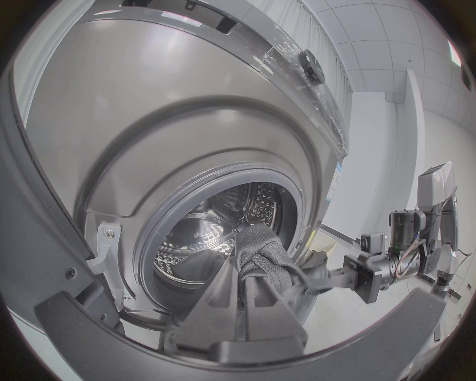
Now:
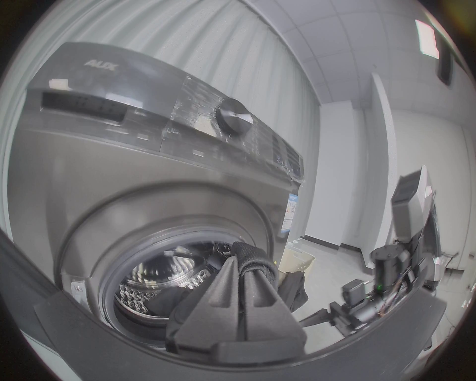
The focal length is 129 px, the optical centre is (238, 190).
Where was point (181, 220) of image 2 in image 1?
[260, 153]
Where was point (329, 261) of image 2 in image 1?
[343, 253]
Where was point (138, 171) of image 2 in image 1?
[238, 80]
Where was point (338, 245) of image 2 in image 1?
[354, 239]
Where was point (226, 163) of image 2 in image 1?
[305, 106]
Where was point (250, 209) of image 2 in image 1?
[311, 163]
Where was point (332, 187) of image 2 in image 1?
[357, 179]
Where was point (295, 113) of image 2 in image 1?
hidden
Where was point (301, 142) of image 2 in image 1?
hidden
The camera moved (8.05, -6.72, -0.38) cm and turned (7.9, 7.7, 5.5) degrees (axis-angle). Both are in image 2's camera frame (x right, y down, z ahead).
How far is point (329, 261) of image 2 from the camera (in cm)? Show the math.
Same point in image 1: (343, 253)
Lens distortion: too large to triangulate
Estimated depth ≈ 137.8 cm
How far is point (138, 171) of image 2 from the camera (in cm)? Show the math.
Same point in image 1: (238, 80)
Lens distortion: too large to triangulate
Estimated depth ≈ 11.3 cm
